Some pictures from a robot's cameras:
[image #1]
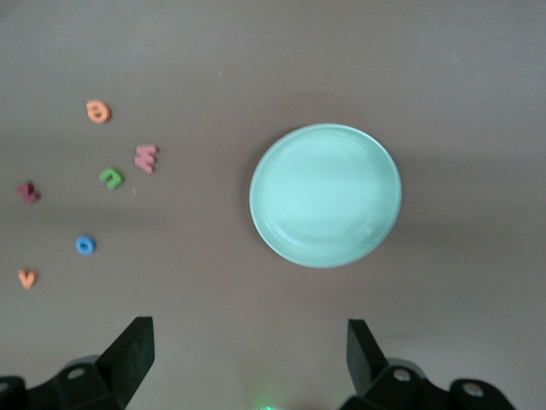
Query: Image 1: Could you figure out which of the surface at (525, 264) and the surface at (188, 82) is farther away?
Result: surface at (525, 264)
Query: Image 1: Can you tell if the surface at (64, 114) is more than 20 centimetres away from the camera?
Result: yes
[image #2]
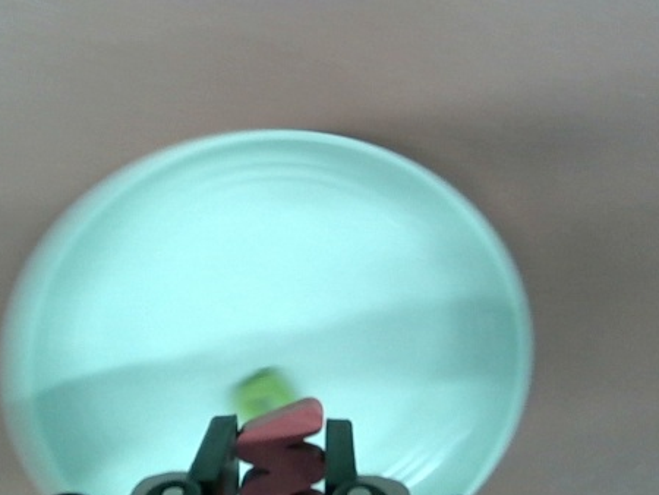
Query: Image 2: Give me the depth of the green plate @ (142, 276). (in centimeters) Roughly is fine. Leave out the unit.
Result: 22
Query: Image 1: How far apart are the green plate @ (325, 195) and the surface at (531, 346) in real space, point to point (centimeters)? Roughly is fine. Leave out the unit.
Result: 45
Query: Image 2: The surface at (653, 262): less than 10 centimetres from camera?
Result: no
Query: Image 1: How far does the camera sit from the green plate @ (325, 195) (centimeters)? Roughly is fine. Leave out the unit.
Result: 45
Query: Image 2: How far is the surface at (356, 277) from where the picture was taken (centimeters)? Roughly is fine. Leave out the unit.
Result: 23
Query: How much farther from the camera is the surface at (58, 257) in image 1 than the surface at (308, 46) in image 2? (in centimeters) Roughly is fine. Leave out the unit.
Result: 29
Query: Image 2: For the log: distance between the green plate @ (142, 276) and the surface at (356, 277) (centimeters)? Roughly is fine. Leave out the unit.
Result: 8
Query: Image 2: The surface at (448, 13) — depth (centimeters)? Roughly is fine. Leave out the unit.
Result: 21
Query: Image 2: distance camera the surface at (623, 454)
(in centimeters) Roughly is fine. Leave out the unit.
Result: 28
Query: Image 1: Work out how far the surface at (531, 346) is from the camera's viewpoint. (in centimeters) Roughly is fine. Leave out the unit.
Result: 55
